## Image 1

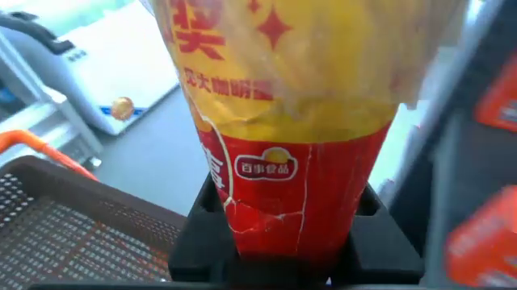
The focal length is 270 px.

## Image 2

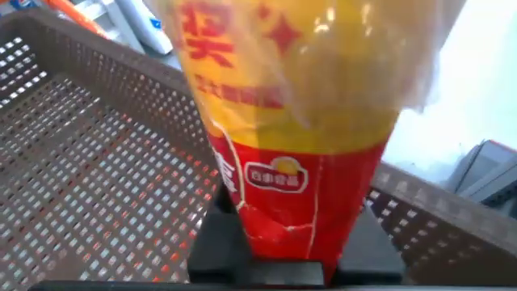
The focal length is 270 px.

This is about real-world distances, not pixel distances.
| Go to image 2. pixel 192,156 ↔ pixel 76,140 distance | 15.0 cm. |
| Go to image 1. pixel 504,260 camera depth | 19.4 cm. |
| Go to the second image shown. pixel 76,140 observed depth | 30.6 cm. |
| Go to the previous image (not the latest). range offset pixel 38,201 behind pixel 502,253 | 28.7 cm. |
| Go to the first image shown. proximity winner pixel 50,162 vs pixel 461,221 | Pixel 461,221. |
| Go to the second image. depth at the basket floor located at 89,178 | 27.7 cm. |
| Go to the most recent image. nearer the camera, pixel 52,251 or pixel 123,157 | Pixel 52,251. |
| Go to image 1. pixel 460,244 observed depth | 23.1 cm. |
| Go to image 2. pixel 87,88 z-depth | 34.5 cm. |
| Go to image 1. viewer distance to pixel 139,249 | 41.1 cm. |
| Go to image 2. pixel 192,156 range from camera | 27.3 cm. |
